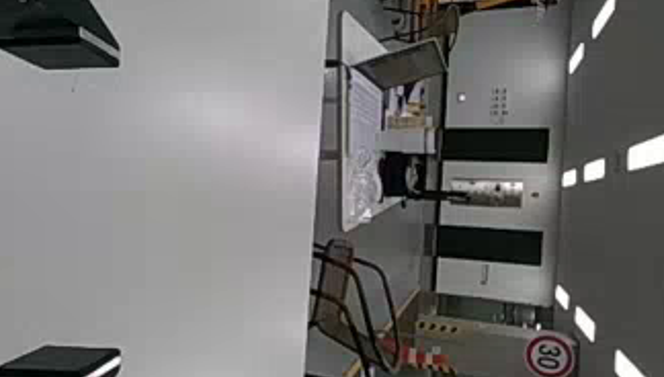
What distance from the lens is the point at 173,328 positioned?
1.357ft

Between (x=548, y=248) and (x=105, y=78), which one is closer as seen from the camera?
(x=105, y=78)

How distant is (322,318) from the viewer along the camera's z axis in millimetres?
1908

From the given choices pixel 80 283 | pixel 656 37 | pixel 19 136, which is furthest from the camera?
pixel 656 37

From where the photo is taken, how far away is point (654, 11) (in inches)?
198.05

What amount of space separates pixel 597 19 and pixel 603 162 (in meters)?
2.60

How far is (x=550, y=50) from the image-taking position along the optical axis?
9.25 meters

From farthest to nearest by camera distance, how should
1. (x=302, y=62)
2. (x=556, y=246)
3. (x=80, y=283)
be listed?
(x=556, y=246), (x=302, y=62), (x=80, y=283)

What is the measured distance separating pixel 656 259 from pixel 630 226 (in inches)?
36.87

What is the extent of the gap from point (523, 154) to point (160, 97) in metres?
9.93

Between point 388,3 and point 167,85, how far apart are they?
181.95 inches

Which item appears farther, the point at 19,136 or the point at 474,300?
the point at 474,300

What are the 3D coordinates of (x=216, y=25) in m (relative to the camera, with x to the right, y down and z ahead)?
(-0.120, -0.168, 0.462)

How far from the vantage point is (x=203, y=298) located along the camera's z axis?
0.46 metres

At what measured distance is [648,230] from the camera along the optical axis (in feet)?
15.14

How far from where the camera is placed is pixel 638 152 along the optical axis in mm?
5096

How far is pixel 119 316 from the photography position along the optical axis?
1.157ft

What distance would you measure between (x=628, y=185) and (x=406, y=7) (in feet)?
11.23

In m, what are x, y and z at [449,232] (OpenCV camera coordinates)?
(2.594, 0.977, 9.833)

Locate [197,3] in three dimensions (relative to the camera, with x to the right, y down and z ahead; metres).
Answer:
(-0.130, -0.179, 0.433)

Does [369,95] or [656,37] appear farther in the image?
[656,37]

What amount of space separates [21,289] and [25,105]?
0.383 feet

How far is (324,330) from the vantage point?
1919mm
